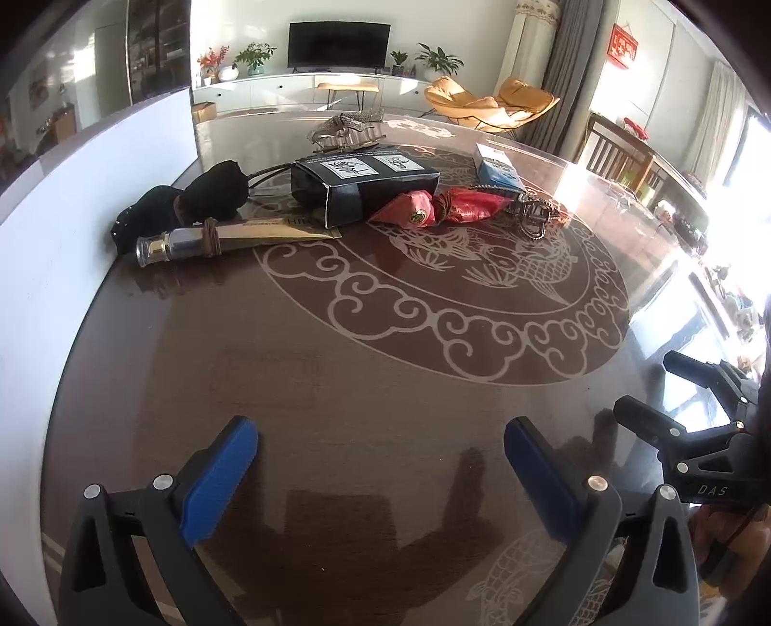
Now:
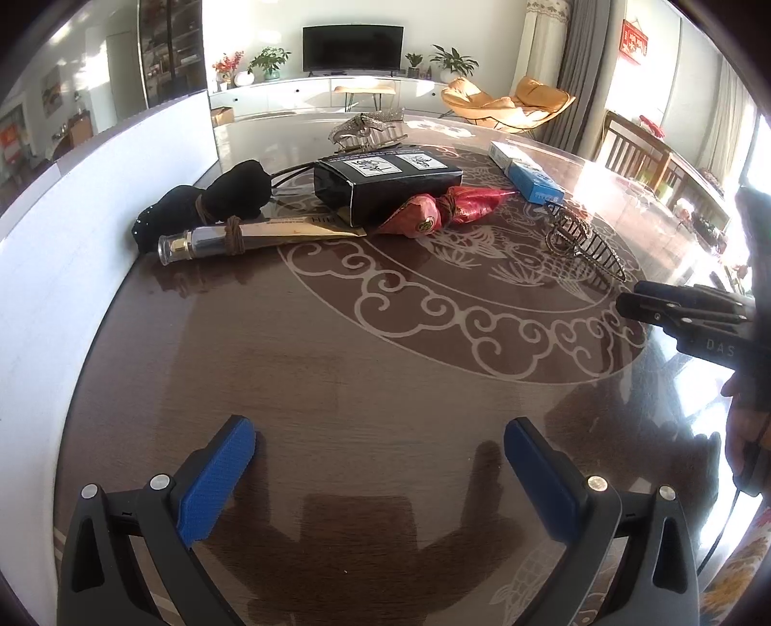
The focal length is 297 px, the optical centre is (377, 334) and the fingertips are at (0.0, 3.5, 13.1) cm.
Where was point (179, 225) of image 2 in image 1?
[157, 226]
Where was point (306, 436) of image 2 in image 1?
[283, 436]
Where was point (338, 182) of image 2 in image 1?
[314, 184]
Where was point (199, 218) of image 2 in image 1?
[176, 220]
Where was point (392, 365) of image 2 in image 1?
[365, 367]
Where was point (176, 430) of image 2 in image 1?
[156, 433]
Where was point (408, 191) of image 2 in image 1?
[384, 193]
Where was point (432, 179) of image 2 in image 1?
[408, 181]
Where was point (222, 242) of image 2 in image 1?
[199, 245]
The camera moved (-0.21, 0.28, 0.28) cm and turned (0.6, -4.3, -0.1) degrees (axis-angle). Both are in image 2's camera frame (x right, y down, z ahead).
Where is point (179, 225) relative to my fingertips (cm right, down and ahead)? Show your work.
In image 1: (157, 226)
Lens distortion: too large to triangulate
Estimated depth: about 16.2 cm
Right of the camera: about -13.8 cm
Down from the camera: about -7.6 cm
Offset = (right, down, depth) - fingertips = (-13.8, -7.6, 16.2) - (0.0, 3.5, 13.1) = (-13.8, -11.1, 3.1) cm
Would the fingertips close on that exact spot? no
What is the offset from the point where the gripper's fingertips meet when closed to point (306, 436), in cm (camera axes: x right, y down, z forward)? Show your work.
In image 1: (283, 436)
Lens distortion: small
Without the rotation = (283, 436) rotated by (-0.6, 4.3, 0.1) degrees = (307, 437)
Shift in x = 307 - 306 = 1 px, too small to triangulate
Estimated depth: about 11.7 cm
Right of the camera: about -3.0 cm
Down from the camera: about 4.3 cm
Offset = (right, down, depth) - fingertips = (-3.0, 4.3, 11.7) - (0.0, 3.5, 13.1) = (-3.0, 0.8, -1.4) cm
Would the fingertips close on that exact spot? maybe
